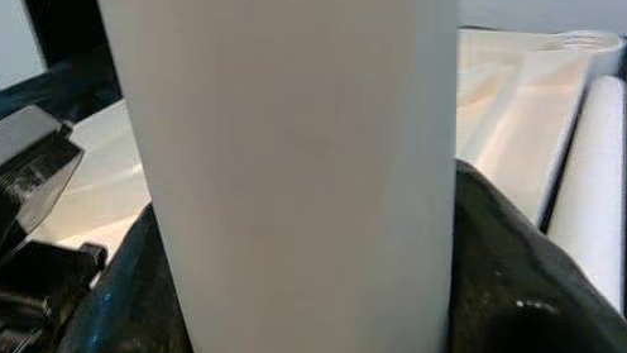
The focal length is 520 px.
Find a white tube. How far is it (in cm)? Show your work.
Position in the image: (587, 225)
Edge pixels: (559, 194), (624, 194)
Size in pixels = 624 - 559 = 65 px
True size ~ 3.5 cm
Depth = focal length * true size / size in pixels = 520 * 3.5 / 65 = 28.0 cm
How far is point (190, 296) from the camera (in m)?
0.061
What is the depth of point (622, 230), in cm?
26.7
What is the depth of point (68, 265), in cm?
17.7
